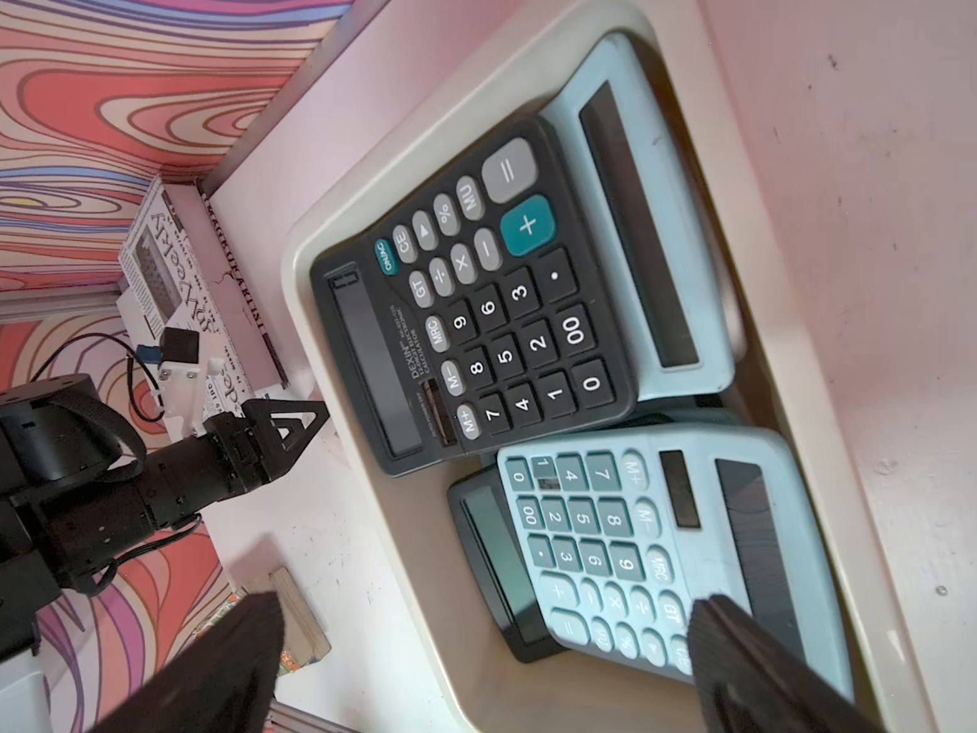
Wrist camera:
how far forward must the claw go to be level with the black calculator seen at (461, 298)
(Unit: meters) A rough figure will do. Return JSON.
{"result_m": 0.13}

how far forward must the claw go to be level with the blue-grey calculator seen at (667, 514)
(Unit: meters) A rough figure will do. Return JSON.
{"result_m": 0.08}

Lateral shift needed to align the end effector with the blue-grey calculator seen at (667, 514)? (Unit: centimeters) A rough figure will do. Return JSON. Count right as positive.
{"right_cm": 8}

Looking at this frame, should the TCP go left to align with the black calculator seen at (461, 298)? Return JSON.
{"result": true}

